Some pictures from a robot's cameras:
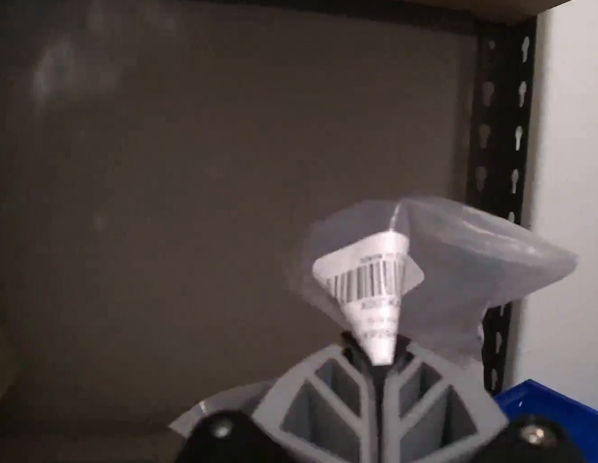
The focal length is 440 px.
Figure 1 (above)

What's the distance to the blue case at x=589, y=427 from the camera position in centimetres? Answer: 26.4 cm
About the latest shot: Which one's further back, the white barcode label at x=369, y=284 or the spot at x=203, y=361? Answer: The spot at x=203, y=361
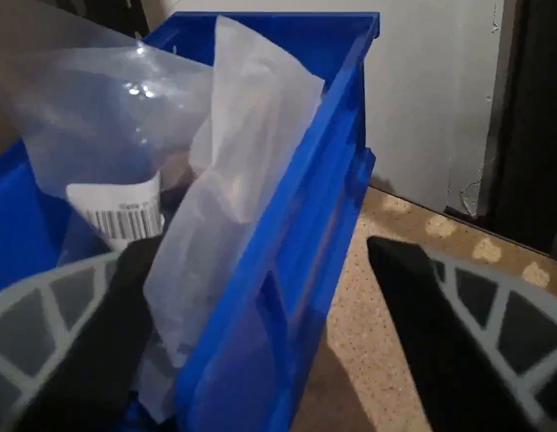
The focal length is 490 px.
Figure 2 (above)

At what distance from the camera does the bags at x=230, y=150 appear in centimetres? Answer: 11.8 cm
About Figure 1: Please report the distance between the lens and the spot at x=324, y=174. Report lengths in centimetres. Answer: 37.0 cm
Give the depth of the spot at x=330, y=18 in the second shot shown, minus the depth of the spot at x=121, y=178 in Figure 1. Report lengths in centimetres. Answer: -14.7 cm
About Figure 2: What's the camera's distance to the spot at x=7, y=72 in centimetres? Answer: 12.5 cm
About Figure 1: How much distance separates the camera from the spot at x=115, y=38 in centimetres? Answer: 32.4 cm
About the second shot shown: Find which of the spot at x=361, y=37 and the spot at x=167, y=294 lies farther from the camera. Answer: The spot at x=361, y=37
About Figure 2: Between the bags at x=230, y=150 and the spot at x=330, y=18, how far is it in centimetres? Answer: 11.4 cm
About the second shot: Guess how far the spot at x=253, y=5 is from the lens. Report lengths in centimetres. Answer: 41.8 cm
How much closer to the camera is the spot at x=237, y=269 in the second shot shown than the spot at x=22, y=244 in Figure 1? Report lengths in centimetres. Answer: 23.8 cm
